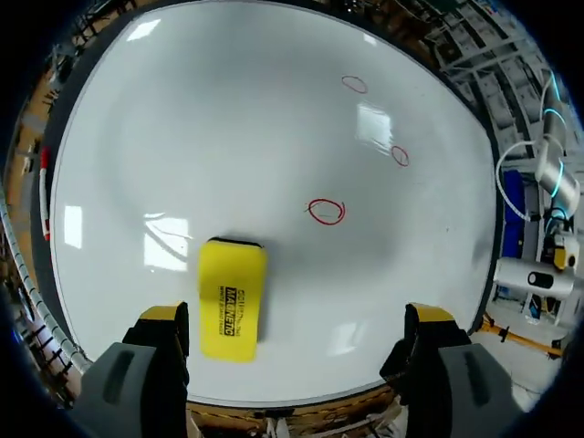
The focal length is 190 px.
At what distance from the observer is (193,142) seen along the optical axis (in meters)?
0.140

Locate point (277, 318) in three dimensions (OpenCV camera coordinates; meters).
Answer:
(-0.018, 0.091, 0.168)

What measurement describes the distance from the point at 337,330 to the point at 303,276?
0.265ft

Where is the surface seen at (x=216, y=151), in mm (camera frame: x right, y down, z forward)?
(-68, -61, 146)

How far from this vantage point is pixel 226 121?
0.146 meters

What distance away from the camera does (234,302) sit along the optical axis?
131 millimetres

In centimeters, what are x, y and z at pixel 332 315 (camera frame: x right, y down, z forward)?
(3.7, 9.6, 18.3)

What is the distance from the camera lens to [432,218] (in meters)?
0.217

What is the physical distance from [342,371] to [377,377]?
87mm

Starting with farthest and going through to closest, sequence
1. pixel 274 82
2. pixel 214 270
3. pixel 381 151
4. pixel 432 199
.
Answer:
pixel 432 199 → pixel 381 151 → pixel 274 82 → pixel 214 270

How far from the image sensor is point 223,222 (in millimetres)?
152

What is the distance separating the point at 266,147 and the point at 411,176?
175 millimetres

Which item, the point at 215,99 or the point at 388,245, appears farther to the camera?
the point at 388,245

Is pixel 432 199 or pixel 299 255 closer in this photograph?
pixel 299 255

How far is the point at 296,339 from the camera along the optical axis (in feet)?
0.572

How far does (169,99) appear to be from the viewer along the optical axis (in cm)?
12.7

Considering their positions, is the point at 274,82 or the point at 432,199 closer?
the point at 274,82

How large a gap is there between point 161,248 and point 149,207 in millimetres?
38

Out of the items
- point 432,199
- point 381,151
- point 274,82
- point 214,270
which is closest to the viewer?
point 214,270

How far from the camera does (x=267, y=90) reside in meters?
0.153

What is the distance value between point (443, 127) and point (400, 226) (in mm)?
214

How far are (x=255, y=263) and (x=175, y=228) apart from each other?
7.7cm

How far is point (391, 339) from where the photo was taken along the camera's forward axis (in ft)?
0.696
